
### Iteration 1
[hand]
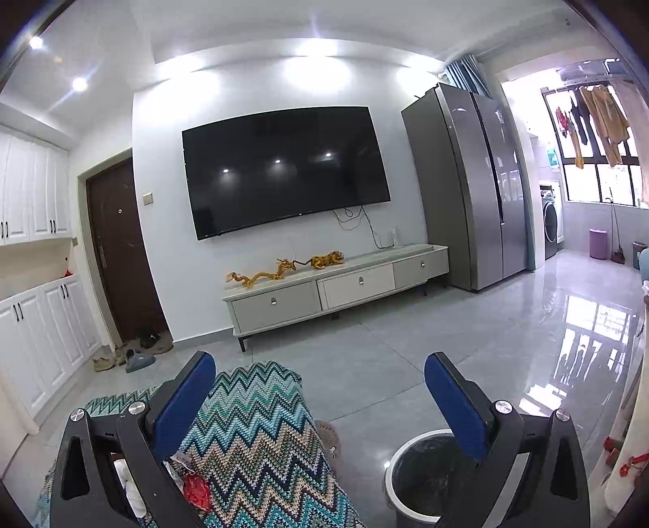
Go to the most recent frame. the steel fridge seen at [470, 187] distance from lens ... 1.54 m

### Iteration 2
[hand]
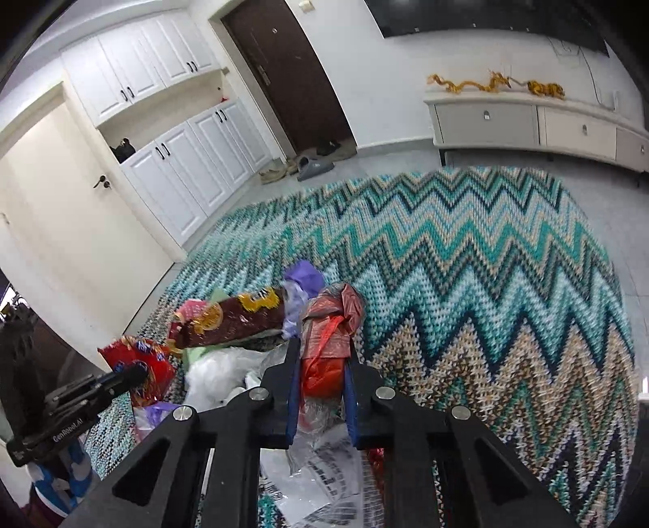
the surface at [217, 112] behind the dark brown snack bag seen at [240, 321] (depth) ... 1.57 m
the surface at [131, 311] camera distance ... 1.51 m
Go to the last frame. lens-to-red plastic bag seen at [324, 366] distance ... 0.11 m
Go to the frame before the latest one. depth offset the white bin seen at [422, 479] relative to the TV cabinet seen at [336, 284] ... -1.29 m

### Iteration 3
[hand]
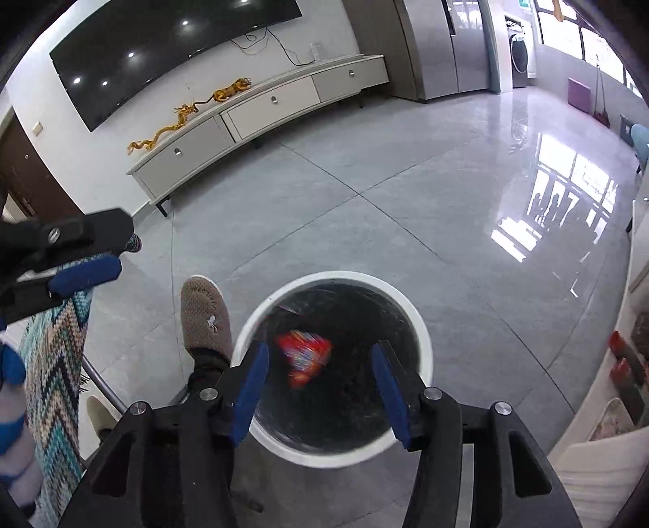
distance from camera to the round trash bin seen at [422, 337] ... 0.27 m

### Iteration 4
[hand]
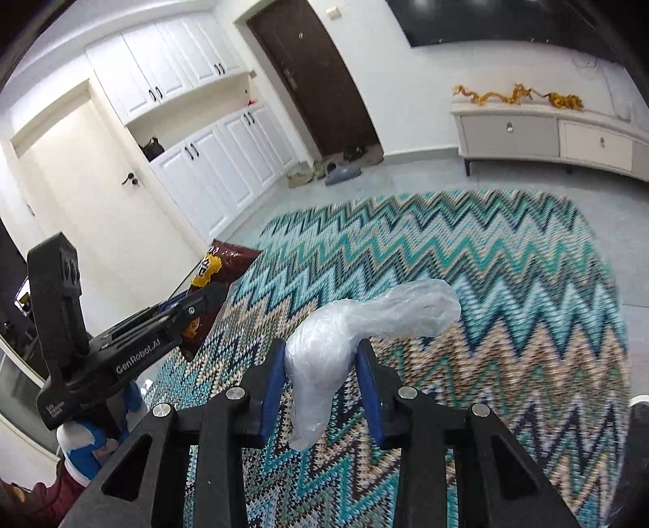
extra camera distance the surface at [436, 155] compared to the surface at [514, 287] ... 1.24 m

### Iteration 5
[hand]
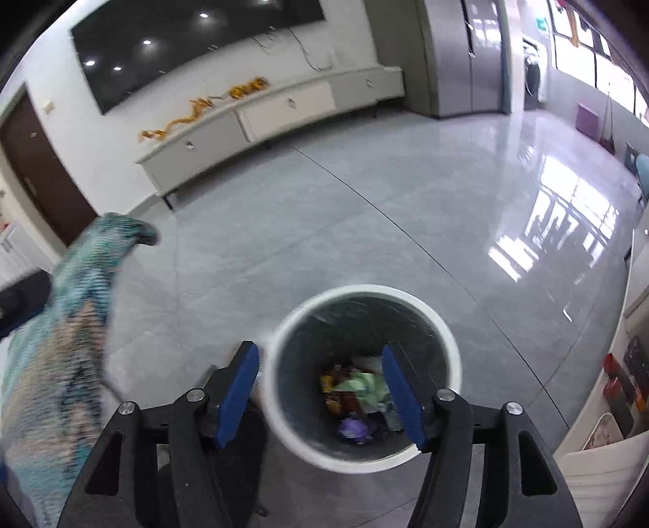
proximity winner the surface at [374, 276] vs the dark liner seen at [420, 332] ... the dark liner seen at [420, 332]

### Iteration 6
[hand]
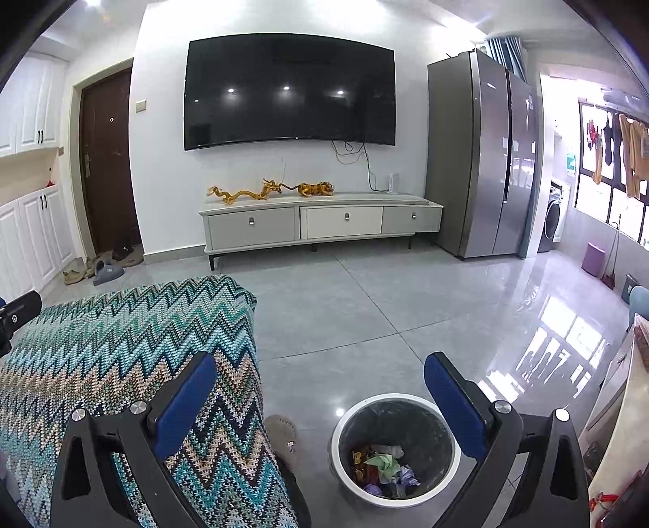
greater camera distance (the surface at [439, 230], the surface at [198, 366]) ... the surface at [439, 230]
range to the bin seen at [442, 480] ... 0.29 m
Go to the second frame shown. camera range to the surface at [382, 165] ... 1.45 m
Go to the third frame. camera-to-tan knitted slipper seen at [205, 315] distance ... 0.51 m
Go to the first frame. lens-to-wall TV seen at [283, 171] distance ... 1.70 m
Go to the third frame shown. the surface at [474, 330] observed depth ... 0.48 m
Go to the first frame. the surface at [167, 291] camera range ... 1.69 m
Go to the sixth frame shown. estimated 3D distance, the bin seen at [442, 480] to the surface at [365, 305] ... 0.97 m
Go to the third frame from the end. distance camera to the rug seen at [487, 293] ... 0.20 m
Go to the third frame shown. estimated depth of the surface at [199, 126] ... 1.08 m
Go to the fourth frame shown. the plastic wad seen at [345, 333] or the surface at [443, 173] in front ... the plastic wad seen at [345, 333]
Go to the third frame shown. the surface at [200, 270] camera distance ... 0.88 m
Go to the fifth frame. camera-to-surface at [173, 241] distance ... 1.05 m
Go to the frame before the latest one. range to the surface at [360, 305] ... 0.36 m
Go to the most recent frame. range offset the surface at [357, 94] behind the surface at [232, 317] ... 1.08 m
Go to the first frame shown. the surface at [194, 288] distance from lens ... 1.74 m
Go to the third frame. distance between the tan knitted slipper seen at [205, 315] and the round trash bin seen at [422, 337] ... 0.44 m
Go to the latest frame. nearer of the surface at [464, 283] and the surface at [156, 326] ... the surface at [156, 326]
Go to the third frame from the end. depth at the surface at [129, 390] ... 0.14 m
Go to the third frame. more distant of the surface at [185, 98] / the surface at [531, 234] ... the surface at [185, 98]
